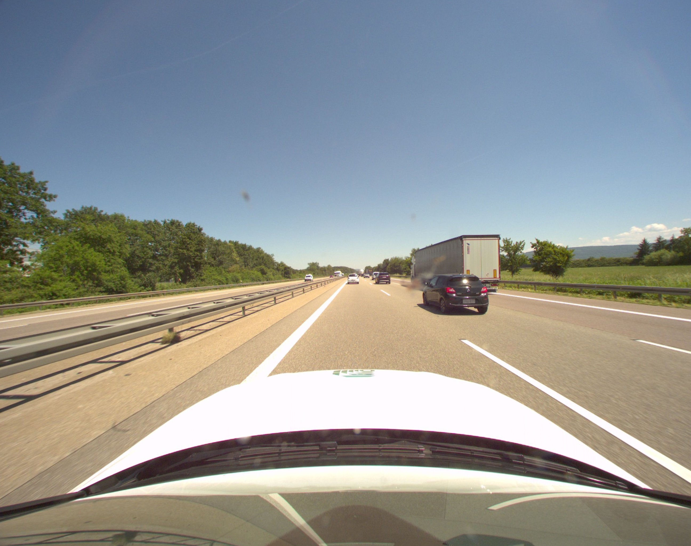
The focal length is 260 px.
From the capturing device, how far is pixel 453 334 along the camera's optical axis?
621 centimetres

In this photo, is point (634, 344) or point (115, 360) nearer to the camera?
point (115, 360)

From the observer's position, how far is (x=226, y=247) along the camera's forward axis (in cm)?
7986

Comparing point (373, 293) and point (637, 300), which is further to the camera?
point (373, 293)

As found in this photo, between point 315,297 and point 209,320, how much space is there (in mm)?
8640

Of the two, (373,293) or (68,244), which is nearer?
(373,293)

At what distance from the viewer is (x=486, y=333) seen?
20.7ft

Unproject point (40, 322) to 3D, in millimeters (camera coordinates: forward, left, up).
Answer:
(12152, 14550, -2369)

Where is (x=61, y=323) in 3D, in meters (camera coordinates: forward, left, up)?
(11.17, 12.49, -2.22)

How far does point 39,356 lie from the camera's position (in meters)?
3.24

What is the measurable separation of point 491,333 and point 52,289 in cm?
3220

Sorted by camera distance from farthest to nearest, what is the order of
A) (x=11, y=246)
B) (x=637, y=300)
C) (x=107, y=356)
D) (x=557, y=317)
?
(x=11, y=246) > (x=637, y=300) > (x=557, y=317) > (x=107, y=356)

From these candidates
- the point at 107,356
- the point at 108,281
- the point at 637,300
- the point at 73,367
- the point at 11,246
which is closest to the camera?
the point at 73,367

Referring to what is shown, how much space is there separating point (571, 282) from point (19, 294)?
42404mm

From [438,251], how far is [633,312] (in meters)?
13.8

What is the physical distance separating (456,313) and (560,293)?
12729 mm

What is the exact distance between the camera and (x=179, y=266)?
126ft

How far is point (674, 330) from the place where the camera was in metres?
6.42

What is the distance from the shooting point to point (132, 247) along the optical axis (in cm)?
4076

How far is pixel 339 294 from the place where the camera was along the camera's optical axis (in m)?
18.8

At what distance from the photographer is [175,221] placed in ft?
198

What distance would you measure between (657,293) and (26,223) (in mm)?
56350

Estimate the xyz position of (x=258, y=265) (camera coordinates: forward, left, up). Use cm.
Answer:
(7995, 2831, 173)
